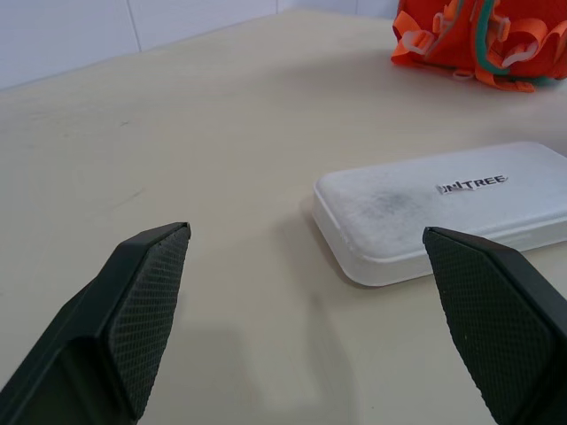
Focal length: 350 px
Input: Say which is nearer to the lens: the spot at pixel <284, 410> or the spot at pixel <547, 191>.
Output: the spot at pixel <284, 410>
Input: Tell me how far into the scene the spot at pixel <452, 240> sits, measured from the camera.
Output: 8.9 cm
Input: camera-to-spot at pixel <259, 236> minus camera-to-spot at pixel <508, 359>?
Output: 15.3 cm
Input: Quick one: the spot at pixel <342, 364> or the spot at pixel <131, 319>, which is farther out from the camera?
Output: the spot at pixel <342, 364>
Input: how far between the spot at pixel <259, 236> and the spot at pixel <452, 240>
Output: 14.2 cm
